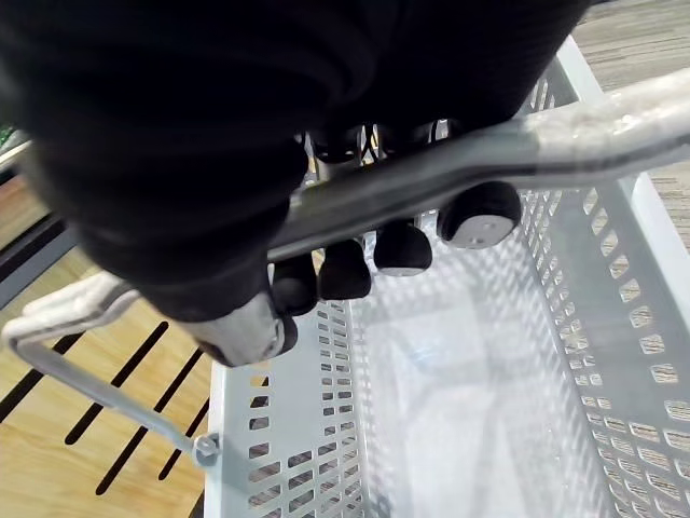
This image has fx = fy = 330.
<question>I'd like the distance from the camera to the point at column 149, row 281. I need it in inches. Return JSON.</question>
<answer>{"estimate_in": 2.4}</answer>
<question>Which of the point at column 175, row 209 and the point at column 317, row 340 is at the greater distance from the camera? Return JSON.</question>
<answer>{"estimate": "point at column 317, row 340"}</answer>
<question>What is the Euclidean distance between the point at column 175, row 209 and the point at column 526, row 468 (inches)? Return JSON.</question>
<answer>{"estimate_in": 13.6}</answer>
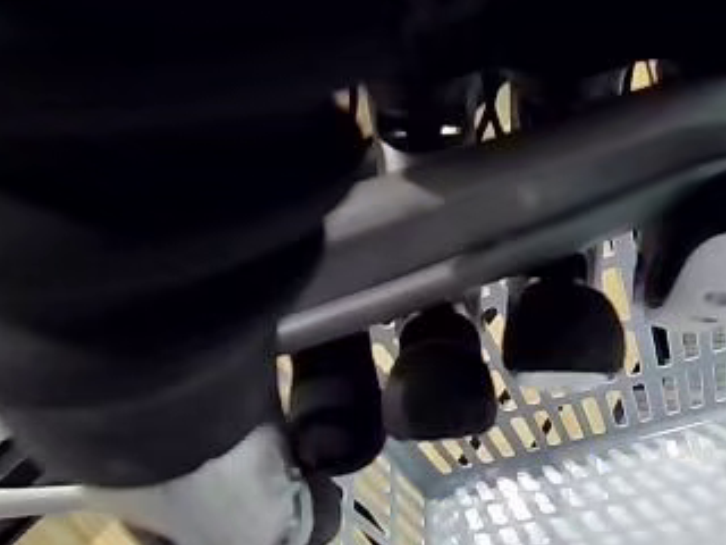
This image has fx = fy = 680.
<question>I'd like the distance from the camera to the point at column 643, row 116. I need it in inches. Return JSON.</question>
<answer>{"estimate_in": 3.0}</answer>
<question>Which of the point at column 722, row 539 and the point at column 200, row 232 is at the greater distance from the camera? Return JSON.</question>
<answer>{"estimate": "point at column 722, row 539"}</answer>
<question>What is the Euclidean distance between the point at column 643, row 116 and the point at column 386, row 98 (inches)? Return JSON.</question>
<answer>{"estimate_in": 1.4}</answer>
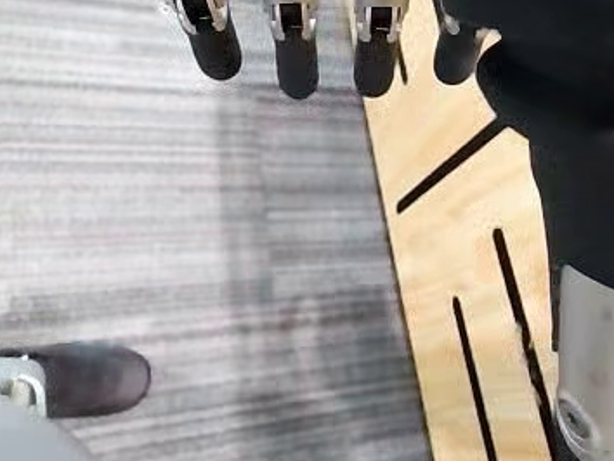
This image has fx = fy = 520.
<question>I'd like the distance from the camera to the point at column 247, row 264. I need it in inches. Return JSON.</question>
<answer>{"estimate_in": 25.2}</answer>
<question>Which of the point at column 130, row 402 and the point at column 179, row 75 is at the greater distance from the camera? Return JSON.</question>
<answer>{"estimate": "point at column 179, row 75"}</answer>
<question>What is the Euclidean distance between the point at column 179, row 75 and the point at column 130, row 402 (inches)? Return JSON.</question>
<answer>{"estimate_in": 16.2}</answer>
